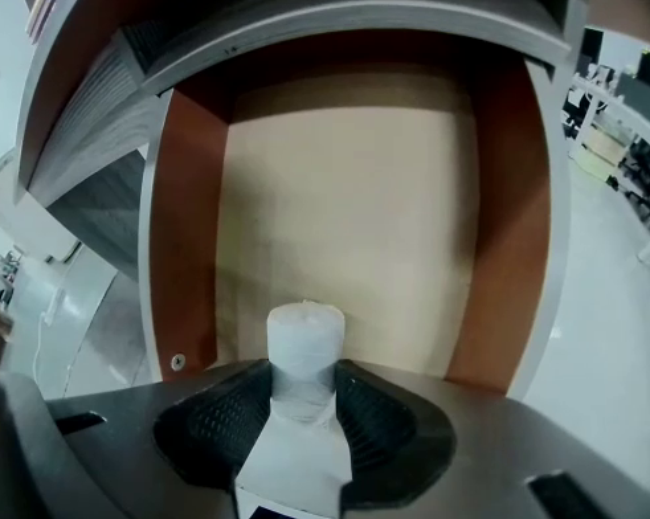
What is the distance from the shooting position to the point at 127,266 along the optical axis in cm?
46.5

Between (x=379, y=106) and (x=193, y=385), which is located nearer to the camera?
(x=193, y=385)

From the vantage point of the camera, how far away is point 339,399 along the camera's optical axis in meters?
0.096

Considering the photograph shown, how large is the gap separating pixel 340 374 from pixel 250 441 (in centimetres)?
5.9

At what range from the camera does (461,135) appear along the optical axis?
0.295ft

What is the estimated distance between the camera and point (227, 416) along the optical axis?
0.061 metres

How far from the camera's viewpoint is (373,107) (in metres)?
0.098

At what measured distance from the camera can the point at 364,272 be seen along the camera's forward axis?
0.111 meters

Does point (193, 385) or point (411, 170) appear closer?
point (193, 385)

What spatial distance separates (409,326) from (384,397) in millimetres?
53

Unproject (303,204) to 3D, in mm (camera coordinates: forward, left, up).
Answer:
(114, 12, 32)

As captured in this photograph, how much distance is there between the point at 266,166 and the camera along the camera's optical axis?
0.381 feet

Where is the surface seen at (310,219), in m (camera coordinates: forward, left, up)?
(0.114, 0.008, 0.024)

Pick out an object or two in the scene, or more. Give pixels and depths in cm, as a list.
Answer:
- open drawer [351,204]: 10.8 cm
- small white cylinder [306,331]: 9.5 cm

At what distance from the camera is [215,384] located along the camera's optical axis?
0.066m

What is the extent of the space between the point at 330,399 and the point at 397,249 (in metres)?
0.092
